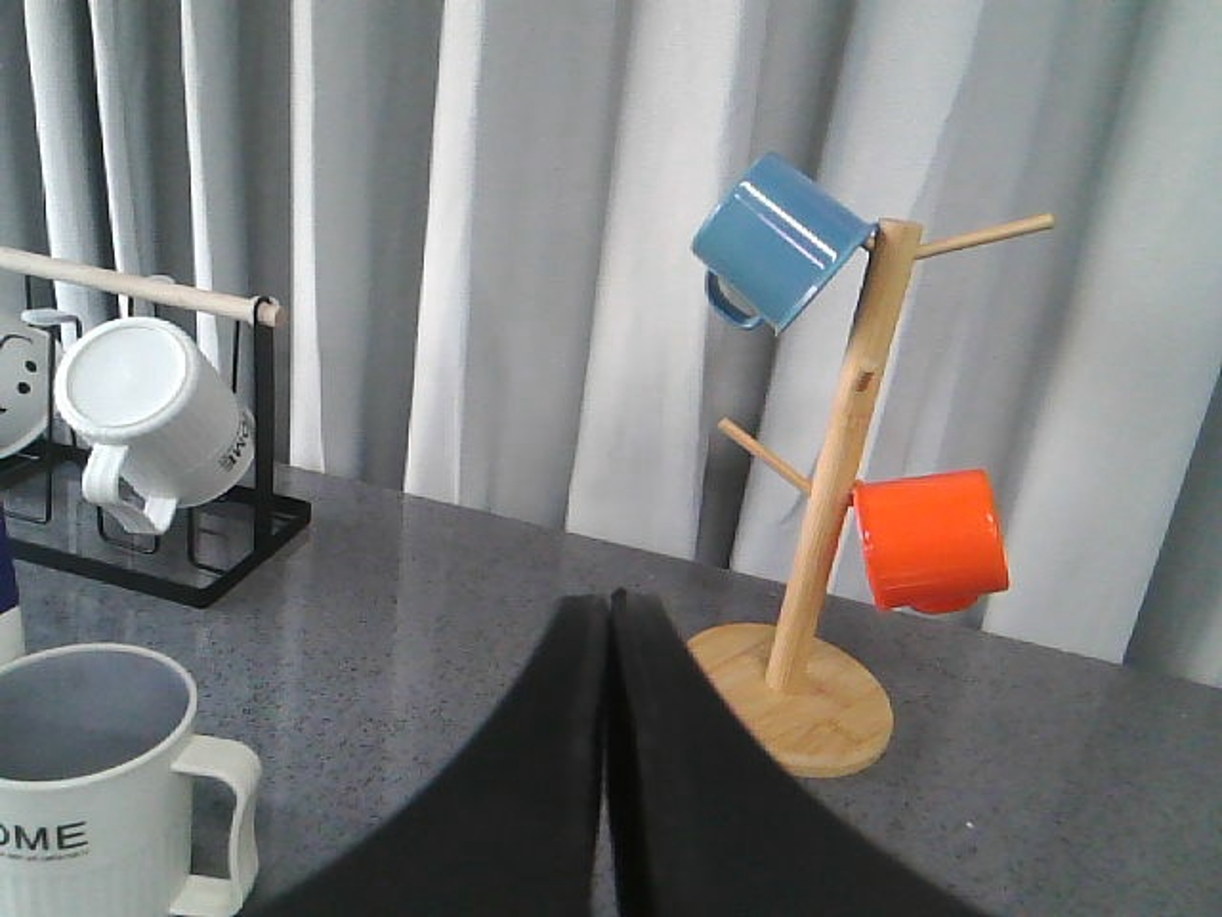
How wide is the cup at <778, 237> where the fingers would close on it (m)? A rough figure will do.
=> About 0.09 m.
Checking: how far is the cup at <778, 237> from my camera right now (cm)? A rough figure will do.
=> About 47 cm.
